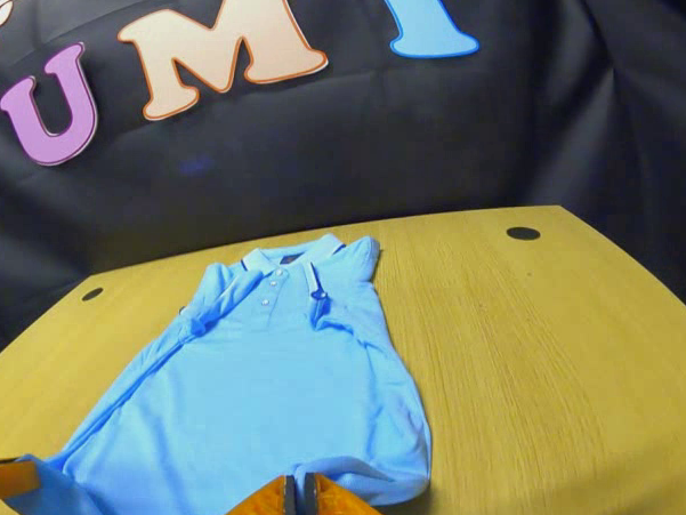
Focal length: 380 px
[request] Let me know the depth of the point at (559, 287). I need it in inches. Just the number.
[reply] 15.2
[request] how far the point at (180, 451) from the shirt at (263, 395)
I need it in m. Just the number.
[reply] 0.096
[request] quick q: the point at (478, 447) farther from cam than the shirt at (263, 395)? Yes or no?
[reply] no
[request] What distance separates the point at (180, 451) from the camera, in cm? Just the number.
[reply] 24.1
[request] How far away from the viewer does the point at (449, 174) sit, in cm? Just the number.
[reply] 65.2
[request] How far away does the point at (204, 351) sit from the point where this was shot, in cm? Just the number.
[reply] 37.7
